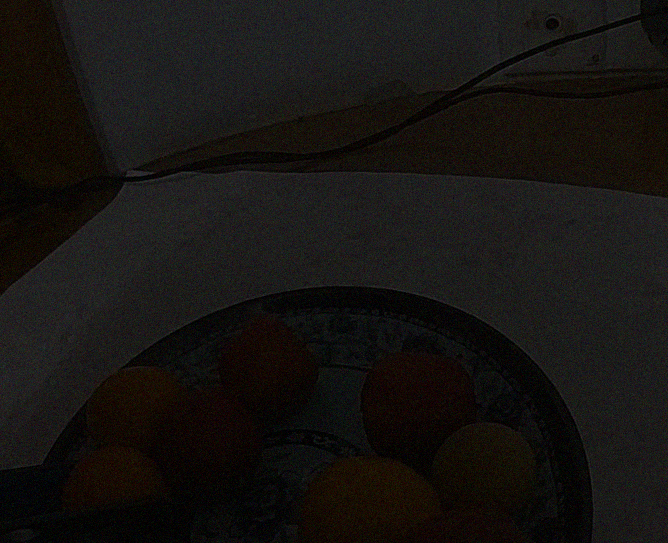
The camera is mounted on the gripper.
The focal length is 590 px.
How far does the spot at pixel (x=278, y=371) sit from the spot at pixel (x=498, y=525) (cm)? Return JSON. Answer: {"answer_cm": 9.0}
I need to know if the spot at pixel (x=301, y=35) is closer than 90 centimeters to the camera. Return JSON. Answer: {"answer": true}
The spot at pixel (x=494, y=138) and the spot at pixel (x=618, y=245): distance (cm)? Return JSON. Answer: {"answer_cm": 15.1}
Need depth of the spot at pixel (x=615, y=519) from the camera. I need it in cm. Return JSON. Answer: {"answer_cm": 13.9}
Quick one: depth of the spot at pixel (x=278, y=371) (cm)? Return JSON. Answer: {"answer_cm": 17.8}
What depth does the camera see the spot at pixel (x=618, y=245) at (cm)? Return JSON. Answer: {"answer_cm": 24.5}
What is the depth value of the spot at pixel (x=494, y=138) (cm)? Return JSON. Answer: {"answer_cm": 37.5}
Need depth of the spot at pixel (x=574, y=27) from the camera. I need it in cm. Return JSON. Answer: {"answer_cm": 43.4}
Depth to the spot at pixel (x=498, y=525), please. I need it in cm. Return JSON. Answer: {"answer_cm": 10.5}
